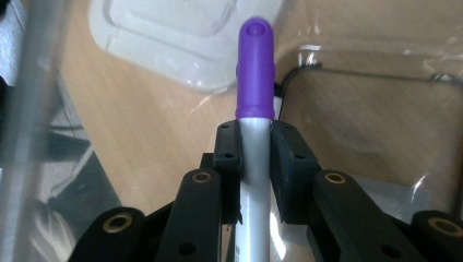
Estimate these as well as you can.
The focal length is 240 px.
| the purple-capped marker @ (256, 64) - width | 18 millimetres |
